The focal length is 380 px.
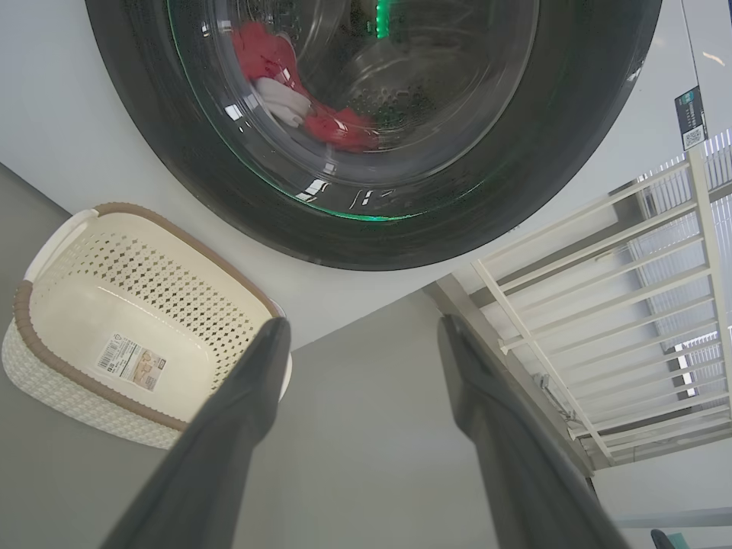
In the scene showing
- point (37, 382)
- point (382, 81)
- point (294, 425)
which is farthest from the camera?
point (294, 425)

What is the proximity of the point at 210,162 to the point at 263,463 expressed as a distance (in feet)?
1.51

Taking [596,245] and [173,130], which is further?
[596,245]

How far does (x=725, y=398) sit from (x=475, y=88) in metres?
2.19

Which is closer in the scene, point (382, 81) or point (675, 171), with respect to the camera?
point (382, 81)

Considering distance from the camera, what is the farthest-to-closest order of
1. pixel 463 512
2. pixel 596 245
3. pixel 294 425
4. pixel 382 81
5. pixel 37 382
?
pixel 596 245 > pixel 463 512 > pixel 294 425 > pixel 382 81 > pixel 37 382

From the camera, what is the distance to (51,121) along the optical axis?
1.353 ft

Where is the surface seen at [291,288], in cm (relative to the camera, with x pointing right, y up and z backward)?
(-11.4, -2.1, -56.8)

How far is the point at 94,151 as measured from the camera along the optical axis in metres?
0.43

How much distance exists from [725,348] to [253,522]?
1.96m

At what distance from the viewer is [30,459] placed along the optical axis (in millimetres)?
370

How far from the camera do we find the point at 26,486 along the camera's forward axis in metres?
0.36

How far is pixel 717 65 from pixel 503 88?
21.4cm

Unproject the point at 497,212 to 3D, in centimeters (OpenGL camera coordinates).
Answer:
(14.3, 6.8, -40.7)

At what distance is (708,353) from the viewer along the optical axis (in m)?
1.58

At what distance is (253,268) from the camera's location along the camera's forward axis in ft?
1.79

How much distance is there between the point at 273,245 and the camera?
44.9 centimetres

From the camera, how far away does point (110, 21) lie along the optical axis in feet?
1.03

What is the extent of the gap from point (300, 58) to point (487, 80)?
22.5 cm

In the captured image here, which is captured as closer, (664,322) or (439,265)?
(439,265)

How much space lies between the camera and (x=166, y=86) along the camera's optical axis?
0.35 m

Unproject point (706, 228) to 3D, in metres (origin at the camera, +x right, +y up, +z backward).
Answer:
(1.164, 0.157, -1.242)

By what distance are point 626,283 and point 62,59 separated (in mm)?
1732
